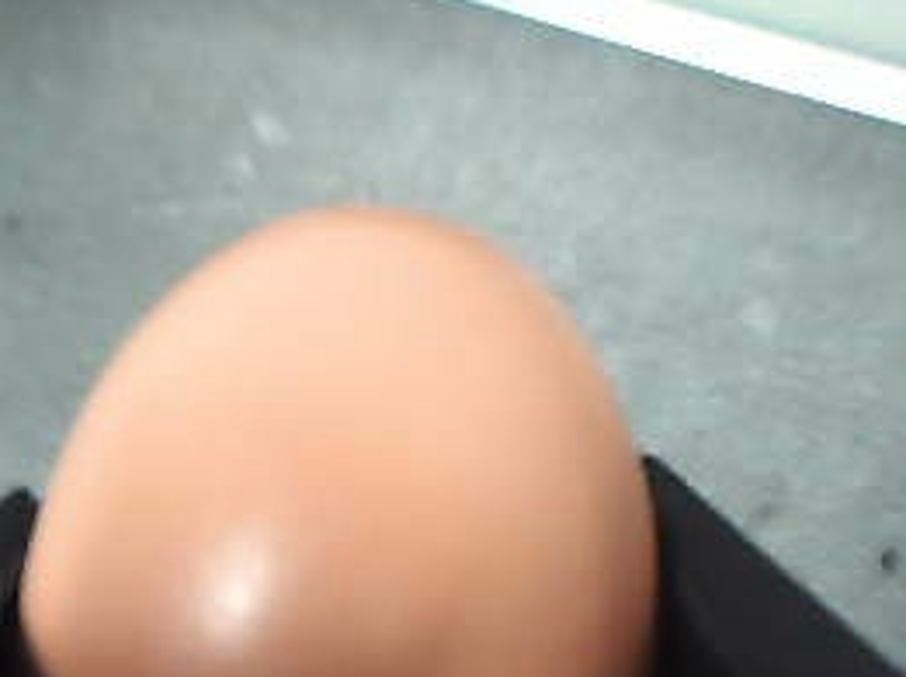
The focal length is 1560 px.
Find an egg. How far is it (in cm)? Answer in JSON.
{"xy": [341, 571], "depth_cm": 8.6}
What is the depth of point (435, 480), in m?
0.090
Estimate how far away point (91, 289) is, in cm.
37.8
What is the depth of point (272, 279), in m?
0.102
